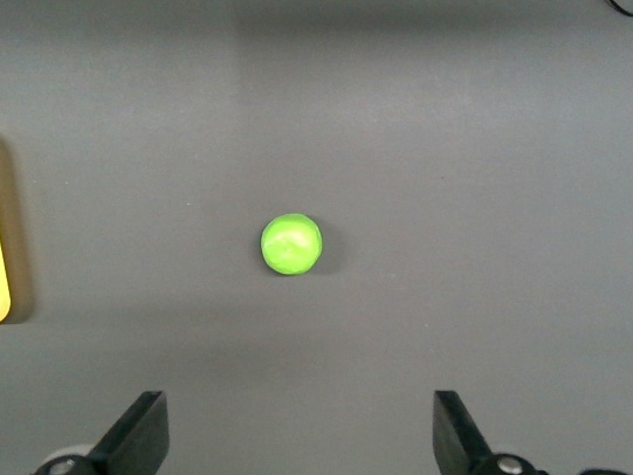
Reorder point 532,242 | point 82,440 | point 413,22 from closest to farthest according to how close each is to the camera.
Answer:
1. point 413,22
2. point 532,242
3. point 82,440

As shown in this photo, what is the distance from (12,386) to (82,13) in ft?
1.734

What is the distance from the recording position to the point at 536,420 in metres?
0.651

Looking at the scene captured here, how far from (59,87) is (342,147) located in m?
0.375

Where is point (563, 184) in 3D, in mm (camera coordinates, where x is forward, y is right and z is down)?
(597, 329, -71)

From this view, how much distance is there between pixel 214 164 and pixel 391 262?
0.271 m

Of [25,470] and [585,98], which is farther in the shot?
[25,470]

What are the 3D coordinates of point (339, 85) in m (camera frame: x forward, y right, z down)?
(0.583, 0.030, -0.194)

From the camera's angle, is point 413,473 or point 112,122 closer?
point 112,122

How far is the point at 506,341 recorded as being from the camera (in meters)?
0.633

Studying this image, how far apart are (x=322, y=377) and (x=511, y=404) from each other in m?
0.280

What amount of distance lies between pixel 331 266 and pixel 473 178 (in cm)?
22.2

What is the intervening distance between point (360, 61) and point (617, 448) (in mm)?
670

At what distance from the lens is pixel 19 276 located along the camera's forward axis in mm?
629

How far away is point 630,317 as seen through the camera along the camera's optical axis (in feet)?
2.048

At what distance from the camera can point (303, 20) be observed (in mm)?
572

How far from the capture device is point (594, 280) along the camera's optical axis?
0.617m

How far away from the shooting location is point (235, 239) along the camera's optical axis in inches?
24.25

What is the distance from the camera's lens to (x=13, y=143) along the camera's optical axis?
1.971 feet

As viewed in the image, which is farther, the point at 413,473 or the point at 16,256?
the point at 413,473

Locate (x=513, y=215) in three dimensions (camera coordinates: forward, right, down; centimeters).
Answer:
(60.5, 26.4, -2.9)

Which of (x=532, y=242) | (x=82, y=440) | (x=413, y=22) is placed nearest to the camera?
(x=413, y=22)

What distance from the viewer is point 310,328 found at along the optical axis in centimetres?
63.4
